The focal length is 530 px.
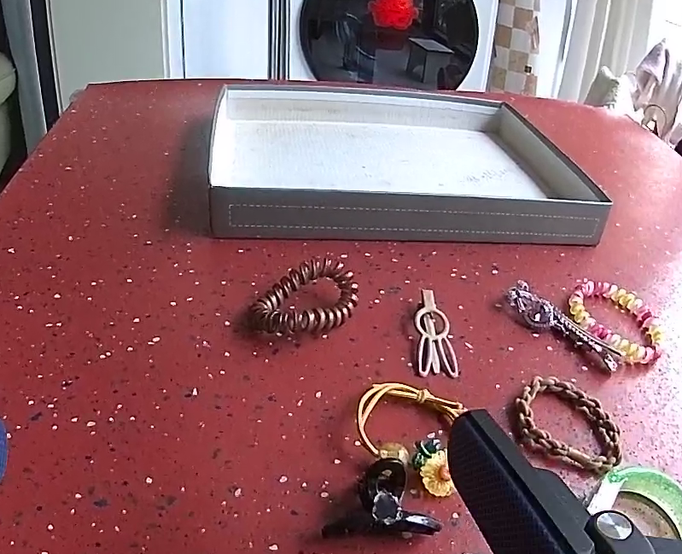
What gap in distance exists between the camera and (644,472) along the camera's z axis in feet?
0.658

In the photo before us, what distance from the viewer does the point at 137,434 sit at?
0.678 feet

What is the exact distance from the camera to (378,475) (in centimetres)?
18.9

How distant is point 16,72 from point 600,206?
3.906 feet

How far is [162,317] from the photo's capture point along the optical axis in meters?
0.266

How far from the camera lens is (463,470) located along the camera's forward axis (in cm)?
10.9

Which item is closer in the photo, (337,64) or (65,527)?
(65,527)

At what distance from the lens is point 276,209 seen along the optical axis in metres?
0.319

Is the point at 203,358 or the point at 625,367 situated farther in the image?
the point at 625,367

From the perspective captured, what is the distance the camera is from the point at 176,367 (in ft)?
0.787

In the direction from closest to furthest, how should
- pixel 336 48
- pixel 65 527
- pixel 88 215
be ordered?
1. pixel 65 527
2. pixel 88 215
3. pixel 336 48

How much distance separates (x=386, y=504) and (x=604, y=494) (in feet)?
0.325

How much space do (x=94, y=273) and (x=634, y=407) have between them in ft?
1.049

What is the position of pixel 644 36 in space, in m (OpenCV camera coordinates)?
(0.797, -0.570, 1.063)

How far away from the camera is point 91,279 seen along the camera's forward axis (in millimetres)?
285

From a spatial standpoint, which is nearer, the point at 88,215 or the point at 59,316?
the point at 59,316

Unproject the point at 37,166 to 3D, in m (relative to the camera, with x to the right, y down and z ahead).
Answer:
(-0.256, -0.096, 0.391)

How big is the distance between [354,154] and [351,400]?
0.257 meters

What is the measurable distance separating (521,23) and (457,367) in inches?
57.69

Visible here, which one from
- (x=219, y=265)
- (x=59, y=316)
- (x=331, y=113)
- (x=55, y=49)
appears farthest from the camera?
(x=55, y=49)

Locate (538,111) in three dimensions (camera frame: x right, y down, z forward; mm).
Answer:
(265, -208, 631)

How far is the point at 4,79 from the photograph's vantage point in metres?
0.897

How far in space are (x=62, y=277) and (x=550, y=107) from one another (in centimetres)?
63.2
